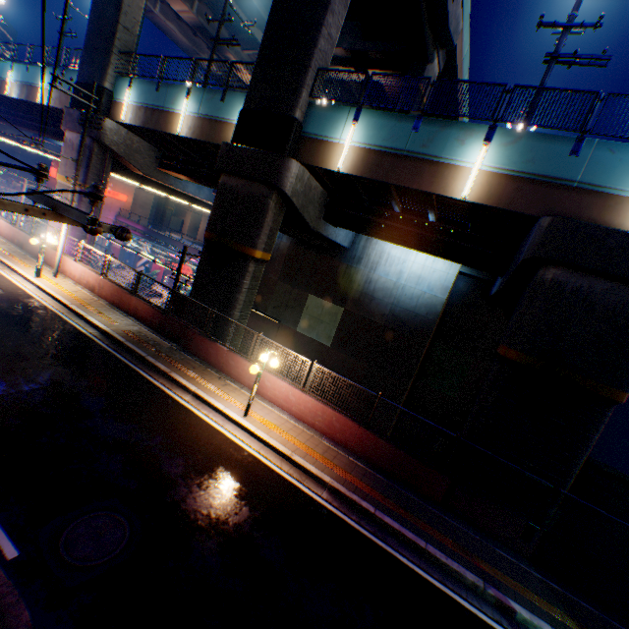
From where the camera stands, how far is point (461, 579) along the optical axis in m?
7.39

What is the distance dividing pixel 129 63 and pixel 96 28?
2402 mm

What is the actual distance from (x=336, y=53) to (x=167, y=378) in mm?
31940

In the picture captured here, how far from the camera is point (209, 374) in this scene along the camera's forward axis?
12.4 metres

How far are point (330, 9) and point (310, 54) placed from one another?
183 centimetres

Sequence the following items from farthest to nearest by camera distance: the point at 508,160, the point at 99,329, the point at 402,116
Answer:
the point at 99,329, the point at 402,116, the point at 508,160

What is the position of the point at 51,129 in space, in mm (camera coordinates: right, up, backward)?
(-23341, 16448, -27922)

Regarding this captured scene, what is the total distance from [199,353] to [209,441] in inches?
206

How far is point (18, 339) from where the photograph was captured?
10.6 metres

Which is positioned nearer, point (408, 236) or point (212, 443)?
point (212, 443)

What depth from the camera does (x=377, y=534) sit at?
25.9ft

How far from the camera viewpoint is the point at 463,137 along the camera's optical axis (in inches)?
436

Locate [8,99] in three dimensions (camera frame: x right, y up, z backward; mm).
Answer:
(-26207, 18383, -26922)

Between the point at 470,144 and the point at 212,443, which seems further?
the point at 470,144

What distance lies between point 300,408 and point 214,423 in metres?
3.01

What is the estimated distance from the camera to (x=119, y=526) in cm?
593

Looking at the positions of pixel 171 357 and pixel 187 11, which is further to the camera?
pixel 187 11

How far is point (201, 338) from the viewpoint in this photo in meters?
13.4

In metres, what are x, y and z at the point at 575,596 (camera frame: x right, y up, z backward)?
(6.56, -7.08, -7.90)

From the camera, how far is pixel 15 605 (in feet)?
14.4

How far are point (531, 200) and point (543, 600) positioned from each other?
10979mm

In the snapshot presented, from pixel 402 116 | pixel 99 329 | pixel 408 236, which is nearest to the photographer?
pixel 402 116

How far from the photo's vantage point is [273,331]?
82.1 feet
